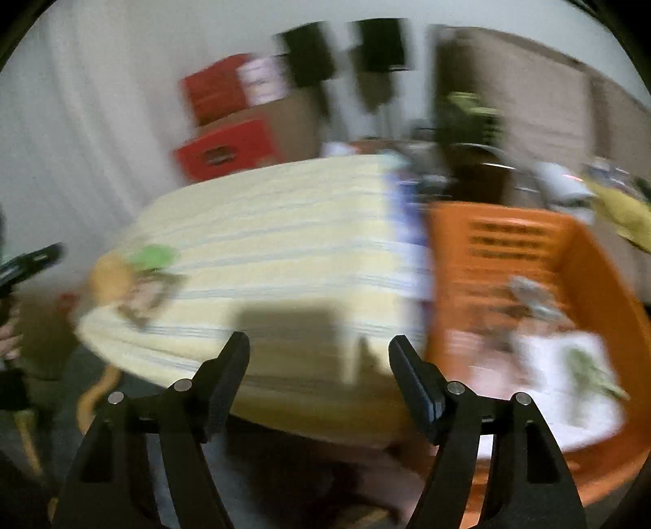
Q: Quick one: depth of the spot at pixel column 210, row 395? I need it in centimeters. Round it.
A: Around 7cm
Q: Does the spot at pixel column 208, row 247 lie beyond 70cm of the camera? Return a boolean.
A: False
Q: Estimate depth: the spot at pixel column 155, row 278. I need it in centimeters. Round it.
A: Around 31cm
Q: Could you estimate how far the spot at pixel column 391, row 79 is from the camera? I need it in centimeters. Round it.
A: Around 79cm
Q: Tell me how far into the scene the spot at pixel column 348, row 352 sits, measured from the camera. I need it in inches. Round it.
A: Around 7in
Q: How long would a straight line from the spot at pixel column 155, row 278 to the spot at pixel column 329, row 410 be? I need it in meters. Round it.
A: Around 0.30m
